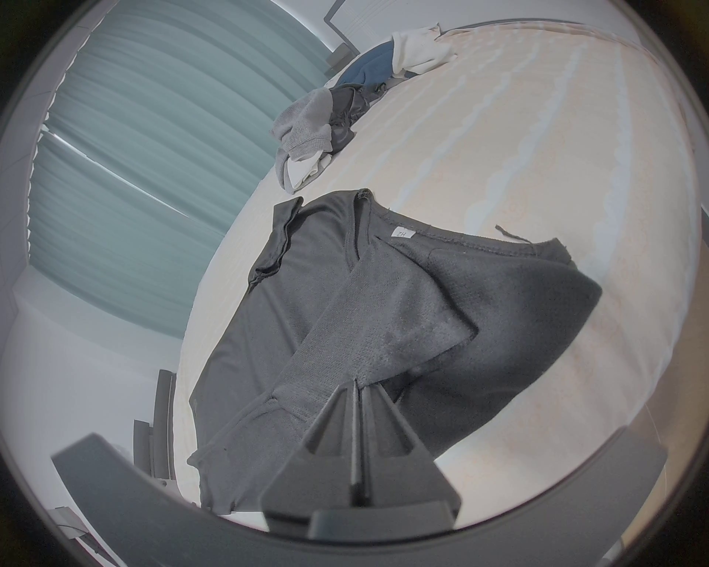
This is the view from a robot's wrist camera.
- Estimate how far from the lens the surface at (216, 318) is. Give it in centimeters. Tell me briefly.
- 44.5 cm from the camera.
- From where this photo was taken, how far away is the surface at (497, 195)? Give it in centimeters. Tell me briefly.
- It's about 10.5 cm away.
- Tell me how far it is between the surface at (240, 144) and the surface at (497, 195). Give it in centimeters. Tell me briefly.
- approx 164.7 cm
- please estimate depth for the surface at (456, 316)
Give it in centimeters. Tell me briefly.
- It's roughly 9.2 cm from the lens.
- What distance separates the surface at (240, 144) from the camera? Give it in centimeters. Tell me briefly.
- Roughly 107.7 cm from the viewpoint.
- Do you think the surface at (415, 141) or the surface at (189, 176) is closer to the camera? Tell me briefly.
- That's the surface at (415, 141).
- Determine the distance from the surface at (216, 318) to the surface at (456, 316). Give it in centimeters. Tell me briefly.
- About 55.6 cm.
